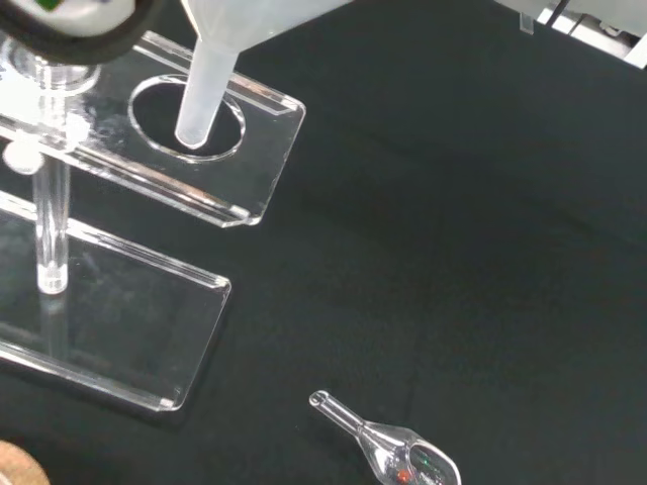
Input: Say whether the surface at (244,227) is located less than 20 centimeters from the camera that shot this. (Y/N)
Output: N
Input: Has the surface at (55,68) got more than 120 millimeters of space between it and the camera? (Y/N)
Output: Y
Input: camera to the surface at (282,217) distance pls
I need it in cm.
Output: roughly 47.5 centimeters
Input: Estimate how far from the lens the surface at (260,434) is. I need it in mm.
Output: roughly 372 millimeters
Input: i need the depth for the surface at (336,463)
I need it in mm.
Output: roughly 377 millimeters
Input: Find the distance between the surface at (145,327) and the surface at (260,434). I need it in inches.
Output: roughly 3.8 inches
